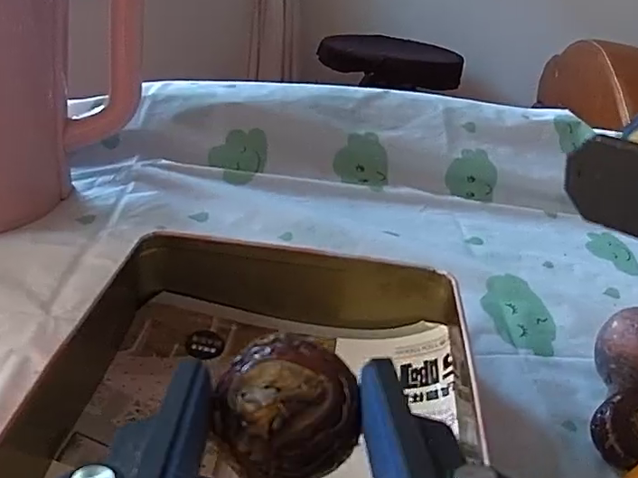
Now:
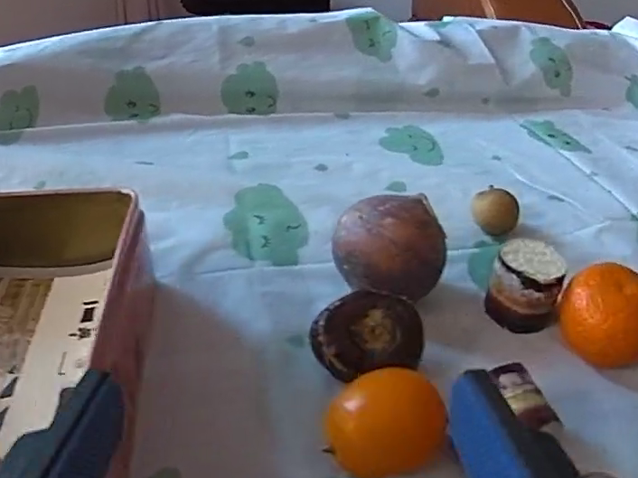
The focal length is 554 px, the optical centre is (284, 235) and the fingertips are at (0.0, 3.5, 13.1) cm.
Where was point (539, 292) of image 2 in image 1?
out of view
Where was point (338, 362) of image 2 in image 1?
[618, 448]
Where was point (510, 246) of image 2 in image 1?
out of view
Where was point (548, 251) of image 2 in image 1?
out of view
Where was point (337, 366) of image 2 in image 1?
[617, 451]
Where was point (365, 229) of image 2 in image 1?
[636, 336]
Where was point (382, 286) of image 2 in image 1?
out of view
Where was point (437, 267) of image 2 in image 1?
out of view
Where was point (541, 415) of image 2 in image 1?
out of view
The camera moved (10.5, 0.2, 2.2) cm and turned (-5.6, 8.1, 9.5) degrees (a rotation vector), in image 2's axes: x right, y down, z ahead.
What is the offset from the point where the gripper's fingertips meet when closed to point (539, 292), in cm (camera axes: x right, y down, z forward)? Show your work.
Match in image 1: out of view, so can't triangulate
Depth ~ 21.3 cm
Right of the camera ~ 10.7 cm
Down from the camera ~ 2.4 cm
Offset = (right, down, depth) - fingertips = (10.7, 2.4, 21.3) - (0.0, 3.5, 13.1) = (10.7, -1.1, 8.2) cm
Would closing now pinch that exact spot? no
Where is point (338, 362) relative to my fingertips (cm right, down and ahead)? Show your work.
Match in image 1: (618, 448)
Lens distortion: too large to triangulate
Depth ~ 19.6 cm
Right of the camera = (x - centre x) * depth / focal length = (338 - 284) * 19.6 / 554 = 1.9 cm
Down from the camera = (y - centre y) * depth / focal length = (362 - 235) * 19.6 / 554 = 4.5 cm
Offset = (right, down, depth) - fingertips = (1.9, 4.5, 19.6) - (0.0, 3.5, 13.1) = (1.9, 1.0, 6.5) cm
Would closing now pinch that exact spot? no
